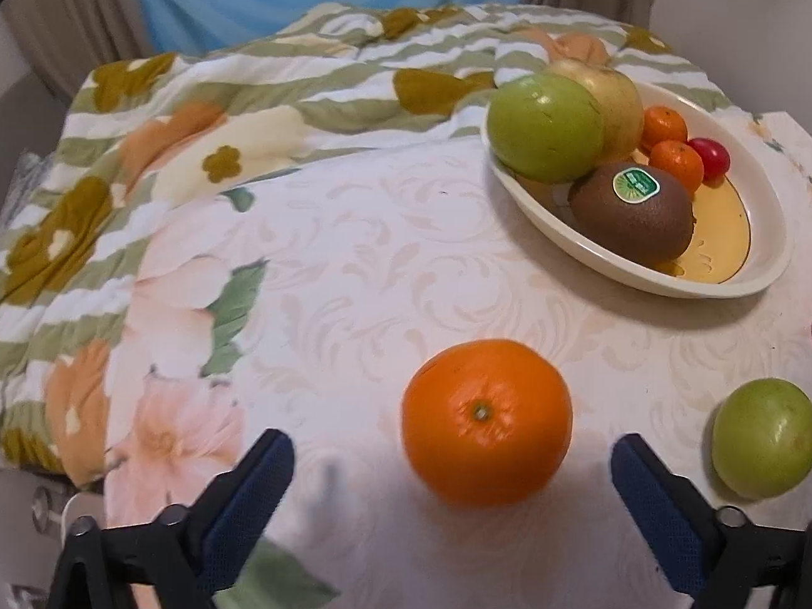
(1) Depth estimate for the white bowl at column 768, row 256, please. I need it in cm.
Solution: 16.2 centimetres.
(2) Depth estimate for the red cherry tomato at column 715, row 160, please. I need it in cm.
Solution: 19.8 centimetres.
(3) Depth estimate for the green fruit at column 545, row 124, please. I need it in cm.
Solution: 14.3 centimetres.
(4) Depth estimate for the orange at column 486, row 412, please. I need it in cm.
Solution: 11.1 centimetres.
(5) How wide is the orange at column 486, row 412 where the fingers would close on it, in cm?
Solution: 5.5 centimetres.
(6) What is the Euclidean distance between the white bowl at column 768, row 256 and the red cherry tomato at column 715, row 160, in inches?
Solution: 3.2 inches.
